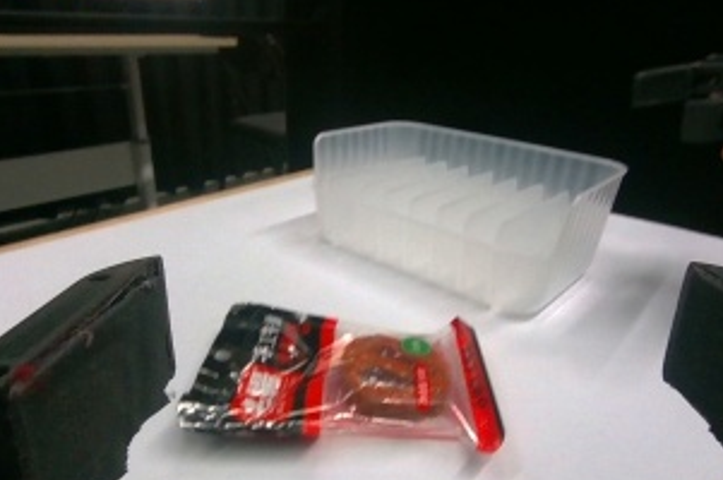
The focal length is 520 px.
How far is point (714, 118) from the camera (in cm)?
30.2
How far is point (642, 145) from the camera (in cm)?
67.1
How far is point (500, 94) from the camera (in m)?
0.812
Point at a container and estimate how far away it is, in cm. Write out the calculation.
Location: (469, 207)
Opposite edges: (316, 188), (596, 244)
Span in pixels = √((596 − 316)² + (244 − 188)²) = 286 px
Real span ≈ 23.1 cm
Depth = focal length × real span ÷ span in pixels = 520 × 23.1 ÷ 286 = 42.0 cm
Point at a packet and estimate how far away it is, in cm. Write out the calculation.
Location: (303, 375)
Opposite edges: (203, 366), (490, 387)
Span in pixels = √((490 − 203)² + (387 − 366)²) = 288 px
Real span ≈ 15.0 cm
Depth = focal length × real span ÷ span in pixels = 520 × 15.0 ÷ 288 = 27.1 cm
